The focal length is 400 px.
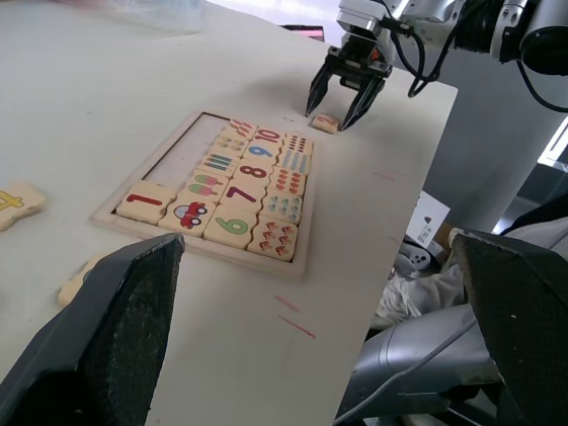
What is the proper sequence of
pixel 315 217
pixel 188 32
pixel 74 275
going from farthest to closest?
1. pixel 188 32
2. pixel 315 217
3. pixel 74 275

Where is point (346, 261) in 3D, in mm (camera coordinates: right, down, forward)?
(41, 31, 260)

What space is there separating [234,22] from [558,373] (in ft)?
2.597

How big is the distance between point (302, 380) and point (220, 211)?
12.1 cm

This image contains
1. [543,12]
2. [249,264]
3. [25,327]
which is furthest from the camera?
[543,12]

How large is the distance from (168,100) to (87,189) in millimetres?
170

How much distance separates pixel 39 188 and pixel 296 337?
17.8 cm

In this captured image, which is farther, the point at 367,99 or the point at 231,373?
the point at 367,99

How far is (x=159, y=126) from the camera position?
34.1 cm

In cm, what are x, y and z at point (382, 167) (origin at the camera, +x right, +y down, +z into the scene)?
(9.6, -4.5, 39.0)

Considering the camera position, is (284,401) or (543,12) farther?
(543,12)

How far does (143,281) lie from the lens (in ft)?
0.250

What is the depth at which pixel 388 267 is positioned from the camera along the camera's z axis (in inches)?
10.51

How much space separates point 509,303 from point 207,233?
0.185m

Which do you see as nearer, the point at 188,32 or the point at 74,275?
the point at 74,275

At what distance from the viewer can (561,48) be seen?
36.1cm

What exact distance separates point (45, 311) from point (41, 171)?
11.6 centimetres

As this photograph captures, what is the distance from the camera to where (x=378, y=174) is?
375 millimetres

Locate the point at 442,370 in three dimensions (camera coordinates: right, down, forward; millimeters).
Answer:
(170, 169, 429)

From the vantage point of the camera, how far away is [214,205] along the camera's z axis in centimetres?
26.4

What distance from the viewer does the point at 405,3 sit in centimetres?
44.7

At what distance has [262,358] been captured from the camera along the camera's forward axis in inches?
7.35

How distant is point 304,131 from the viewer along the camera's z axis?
41.7 centimetres
